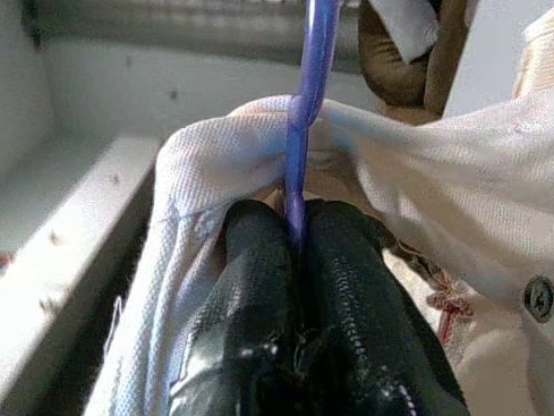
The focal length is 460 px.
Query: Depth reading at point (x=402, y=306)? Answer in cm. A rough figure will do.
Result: 7 cm
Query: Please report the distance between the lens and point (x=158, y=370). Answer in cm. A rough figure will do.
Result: 8 cm
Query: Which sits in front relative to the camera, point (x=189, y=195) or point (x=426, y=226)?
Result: Point (x=189, y=195)
